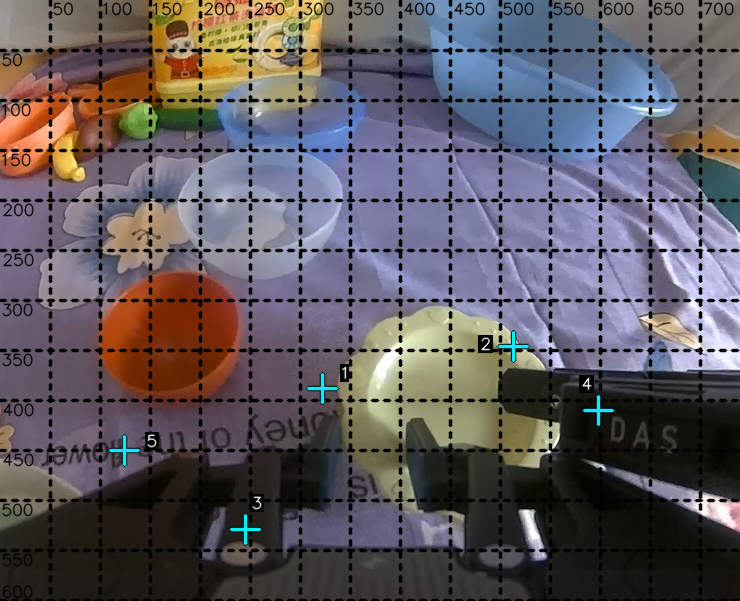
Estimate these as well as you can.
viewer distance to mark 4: 9.5 centimeters
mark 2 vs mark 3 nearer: mark 3
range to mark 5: 17.0 centimeters
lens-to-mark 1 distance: 20.3 centimeters
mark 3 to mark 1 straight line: 13.7 centimeters
